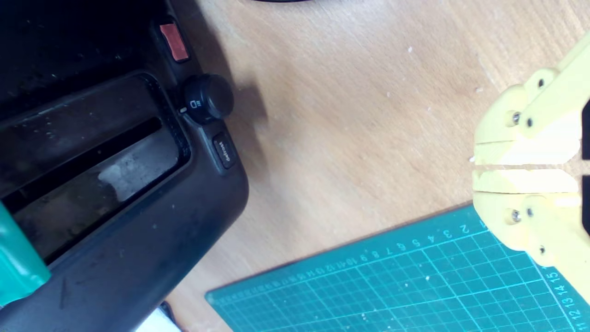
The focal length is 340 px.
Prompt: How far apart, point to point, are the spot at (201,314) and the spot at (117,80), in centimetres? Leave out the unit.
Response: 43.6

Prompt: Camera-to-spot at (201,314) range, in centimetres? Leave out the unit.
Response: 54.4

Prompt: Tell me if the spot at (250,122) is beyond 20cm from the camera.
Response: yep

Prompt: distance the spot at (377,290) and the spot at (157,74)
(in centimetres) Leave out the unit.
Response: 28.5

